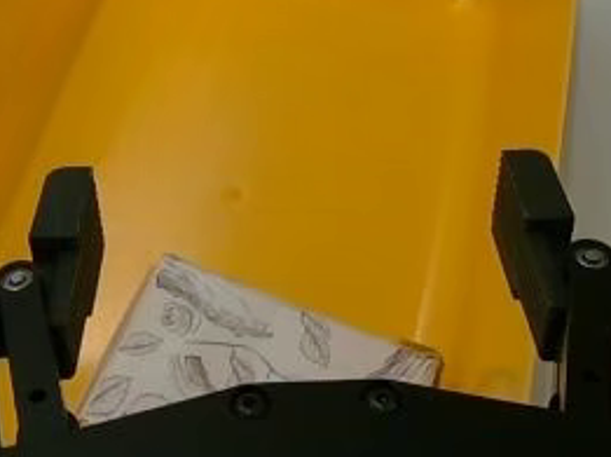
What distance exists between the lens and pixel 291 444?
0.12 metres

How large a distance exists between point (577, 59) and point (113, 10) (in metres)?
0.22

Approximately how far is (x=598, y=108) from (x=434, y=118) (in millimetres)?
78

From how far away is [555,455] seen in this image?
118 millimetres

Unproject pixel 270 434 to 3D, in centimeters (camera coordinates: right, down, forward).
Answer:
(-0.5, 2.6, 12.1)

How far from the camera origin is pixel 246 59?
1.356 feet

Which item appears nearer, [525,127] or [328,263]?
[525,127]

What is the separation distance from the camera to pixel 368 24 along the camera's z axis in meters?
0.43

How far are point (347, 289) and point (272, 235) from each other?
37mm

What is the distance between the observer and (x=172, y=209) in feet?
1.25

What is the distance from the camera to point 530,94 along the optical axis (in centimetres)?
33.0

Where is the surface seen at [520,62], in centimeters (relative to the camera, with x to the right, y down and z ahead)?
(8.4, -6.5, 36.0)

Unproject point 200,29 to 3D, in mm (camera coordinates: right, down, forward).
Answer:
(-49, -92, 417)

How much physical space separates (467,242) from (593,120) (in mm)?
94

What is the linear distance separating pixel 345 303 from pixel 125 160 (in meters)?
0.11

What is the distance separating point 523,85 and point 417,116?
0.07m

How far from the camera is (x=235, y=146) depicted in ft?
1.30

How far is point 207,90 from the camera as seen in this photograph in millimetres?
405

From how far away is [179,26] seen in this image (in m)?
0.42
